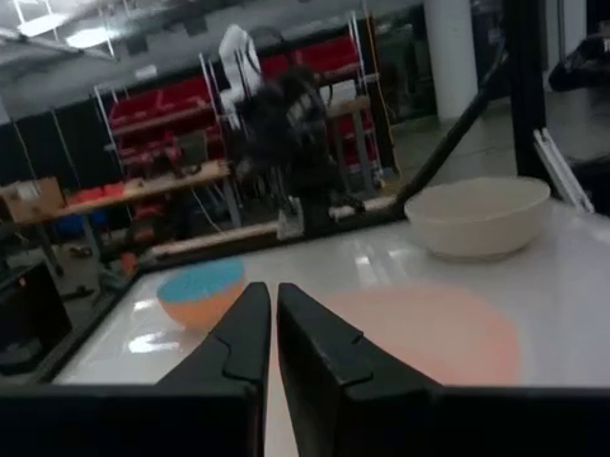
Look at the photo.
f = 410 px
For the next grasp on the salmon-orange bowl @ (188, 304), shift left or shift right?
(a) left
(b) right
(a) left
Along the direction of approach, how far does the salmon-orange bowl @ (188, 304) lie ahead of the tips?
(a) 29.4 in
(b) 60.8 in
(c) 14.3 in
(c) 14.3 in
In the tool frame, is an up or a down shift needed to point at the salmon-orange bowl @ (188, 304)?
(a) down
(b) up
(a) down
